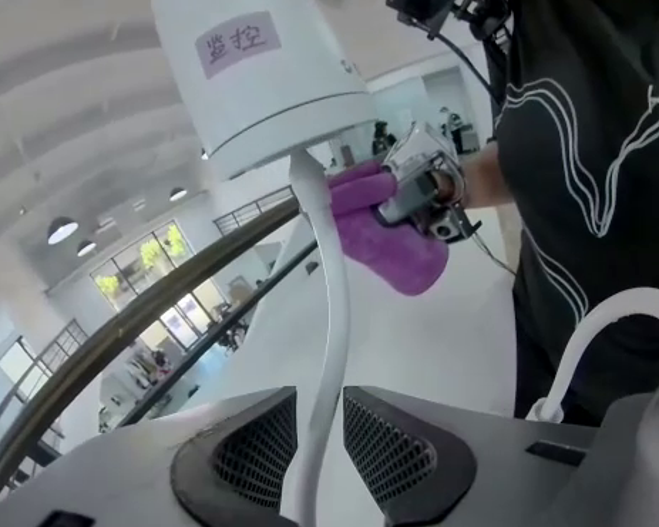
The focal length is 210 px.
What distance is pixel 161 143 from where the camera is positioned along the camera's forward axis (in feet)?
12.811

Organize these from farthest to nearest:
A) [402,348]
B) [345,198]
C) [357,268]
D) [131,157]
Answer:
1. [131,157]
2. [357,268]
3. [402,348]
4. [345,198]

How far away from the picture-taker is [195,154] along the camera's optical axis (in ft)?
16.997

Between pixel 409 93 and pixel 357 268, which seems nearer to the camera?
pixel 357 268

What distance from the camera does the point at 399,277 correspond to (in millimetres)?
181

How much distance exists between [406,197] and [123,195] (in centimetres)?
686.2

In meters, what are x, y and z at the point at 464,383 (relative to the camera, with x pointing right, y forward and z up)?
(0.226, 0.293, -0.194)

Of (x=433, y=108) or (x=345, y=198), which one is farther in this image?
(x=433, y=108)

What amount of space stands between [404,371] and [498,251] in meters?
0.478

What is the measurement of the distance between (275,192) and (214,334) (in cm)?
535.5

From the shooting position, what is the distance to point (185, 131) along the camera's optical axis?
419.7 cm

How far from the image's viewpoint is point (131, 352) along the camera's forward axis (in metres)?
5.466

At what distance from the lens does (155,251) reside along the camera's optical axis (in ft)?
19.821

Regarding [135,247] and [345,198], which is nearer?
[345,198]

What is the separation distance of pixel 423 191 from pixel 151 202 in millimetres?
7649

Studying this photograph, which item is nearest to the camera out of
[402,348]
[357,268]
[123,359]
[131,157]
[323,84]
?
[323,84]

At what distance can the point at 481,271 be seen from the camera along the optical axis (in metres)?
0.509

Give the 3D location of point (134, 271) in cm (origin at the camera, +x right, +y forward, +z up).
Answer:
(-627.4, 542.9, -14.0)

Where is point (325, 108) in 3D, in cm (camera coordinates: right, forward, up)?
(-0.1, 9.0, 7.3)

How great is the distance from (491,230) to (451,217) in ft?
2.071

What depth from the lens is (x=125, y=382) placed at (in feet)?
16.195

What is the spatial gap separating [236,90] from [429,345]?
45.8 centimetres

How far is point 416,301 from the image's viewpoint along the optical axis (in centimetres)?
51.0
